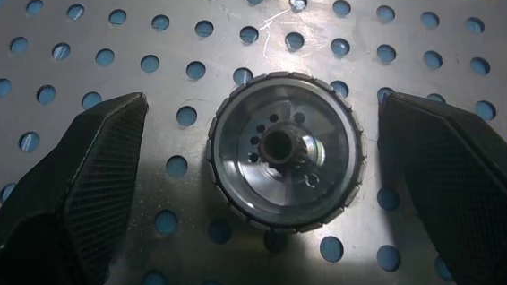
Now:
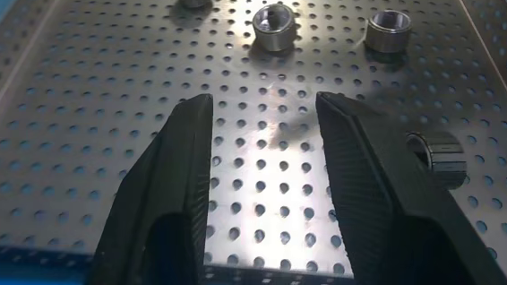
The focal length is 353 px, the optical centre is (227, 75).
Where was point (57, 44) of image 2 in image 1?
out of view
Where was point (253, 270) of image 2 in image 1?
out of view
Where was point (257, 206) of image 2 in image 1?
out of view
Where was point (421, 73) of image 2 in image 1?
out of view
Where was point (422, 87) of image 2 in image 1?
out of view
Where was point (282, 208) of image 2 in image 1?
out of view
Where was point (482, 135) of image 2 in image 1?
out of view
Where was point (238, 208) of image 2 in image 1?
out of view
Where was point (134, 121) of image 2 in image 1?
out of view
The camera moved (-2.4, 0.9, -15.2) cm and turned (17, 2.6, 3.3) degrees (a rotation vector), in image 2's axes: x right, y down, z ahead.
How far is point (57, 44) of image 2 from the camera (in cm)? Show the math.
In image 1: out of view, so can't triangulate
Estimated depth ≈ 28.8 cm
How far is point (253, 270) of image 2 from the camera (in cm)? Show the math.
In image 1: out of view, so can't triangulate
Estimated depth ≈ 17.4 cm
